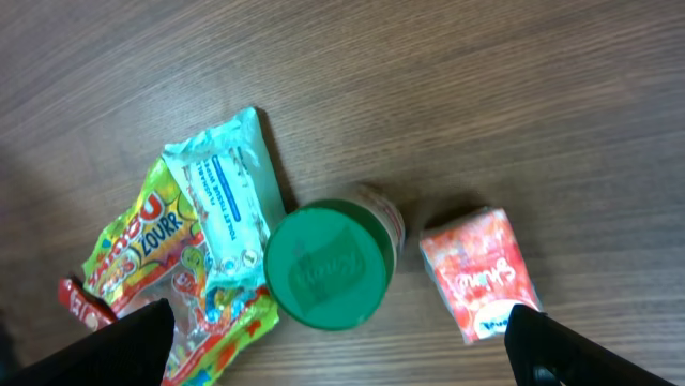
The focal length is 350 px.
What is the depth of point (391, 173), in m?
0.241
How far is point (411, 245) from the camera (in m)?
0.245
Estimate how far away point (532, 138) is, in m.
0.212
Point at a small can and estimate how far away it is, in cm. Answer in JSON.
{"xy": [334, 247], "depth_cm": 17.1}
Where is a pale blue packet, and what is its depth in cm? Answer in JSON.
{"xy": [217, 162], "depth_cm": 24.1}
